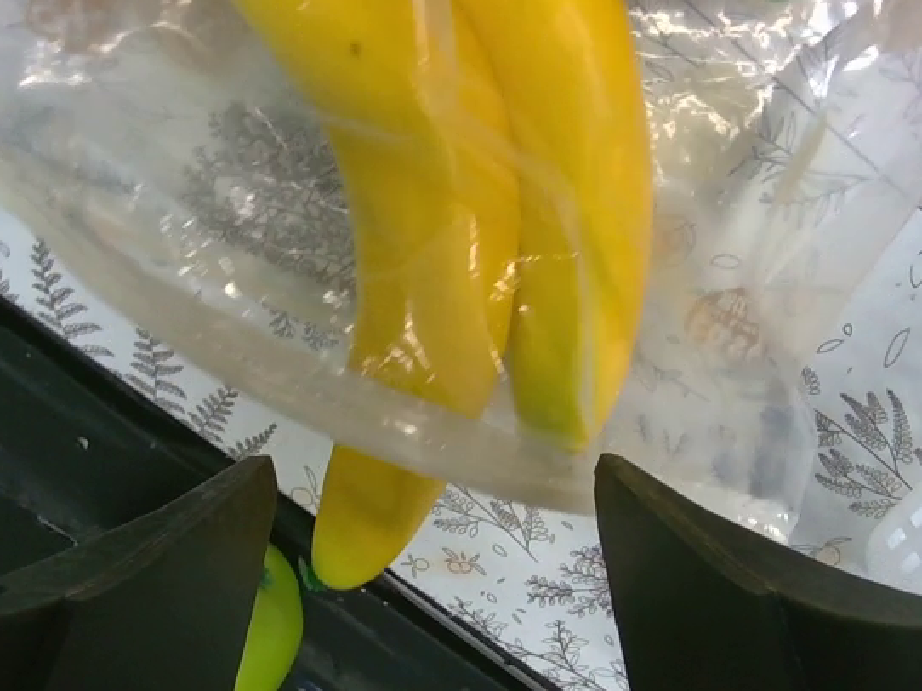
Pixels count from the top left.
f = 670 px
Input: If you trim the photo inward from its right edge, which gets cut off first, the green plastic apple at <274, 633> or the yellow plastic banana at <553, 33>?
Output: the yellow plastic banana
Input: To touch the green plastic apple at <274, 633>, would the camera have to travel farther than the yellow plastic banana at <553, 33> is from it?
Output: yes
Input: Which arrow key, right or left, moves a cursor on this image from the yellow plastic banana at <553, 33> toward the green plastic apple at <274, 633>?
Output: left
